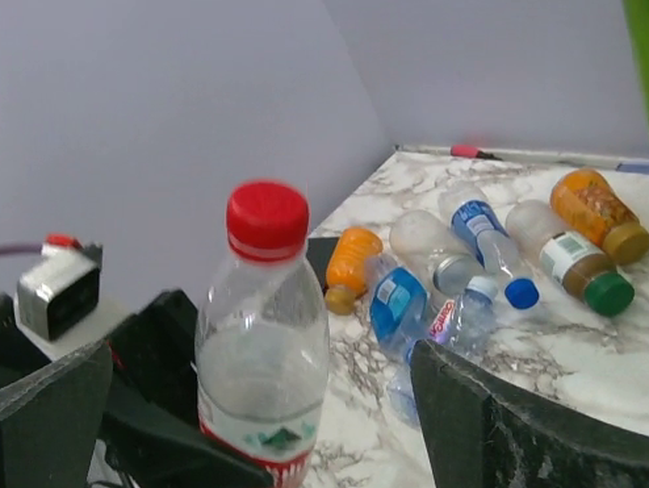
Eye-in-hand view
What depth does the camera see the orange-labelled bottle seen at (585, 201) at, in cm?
54.8 centimeters from the camera.
